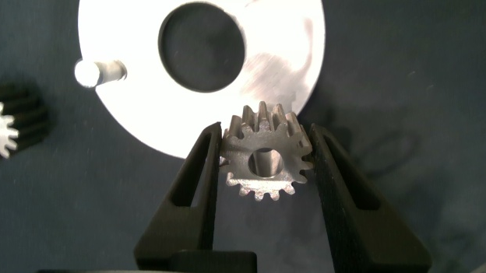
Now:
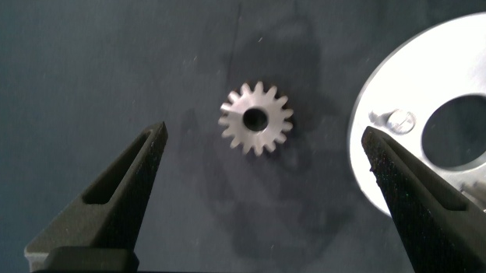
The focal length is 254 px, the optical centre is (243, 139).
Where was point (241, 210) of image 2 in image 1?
[73, 211]
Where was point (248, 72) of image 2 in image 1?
out of view
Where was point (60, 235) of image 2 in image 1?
on the gripper
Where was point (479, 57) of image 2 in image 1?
out of view
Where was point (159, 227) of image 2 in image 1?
[19, 257]
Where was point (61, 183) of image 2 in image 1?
out of view
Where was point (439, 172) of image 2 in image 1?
[210, 96]
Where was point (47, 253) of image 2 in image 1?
on the gripper
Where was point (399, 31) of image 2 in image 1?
out of view
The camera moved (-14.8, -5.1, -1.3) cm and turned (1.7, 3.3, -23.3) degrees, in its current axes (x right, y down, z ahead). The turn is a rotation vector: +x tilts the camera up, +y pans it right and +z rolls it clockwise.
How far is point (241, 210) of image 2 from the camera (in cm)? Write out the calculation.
In image 1: (73, 211)
Lens distortion: small
With the camera's turn undone = (73, 211) rotated by (-1.7, -3.3, 23.3) degrees = (33, 142)
Parallax in x = 33 − 241 = -208 px
Pixels from centre = 33 − 243 = -210 px
Depth = (focal length × move right − pixels from centre × move ahead) ÷ parallax = (254 × (-14.8) − (-210) × (-1.3)) ÷ (-208) = (-3759.2 − 273) ÷ (-208) = -4032.2 ÷ (-208) = 19.4 cm
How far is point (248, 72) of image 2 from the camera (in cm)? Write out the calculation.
In image 1: out of view, so can't triangulate
Depth ≈ 15.9 cm
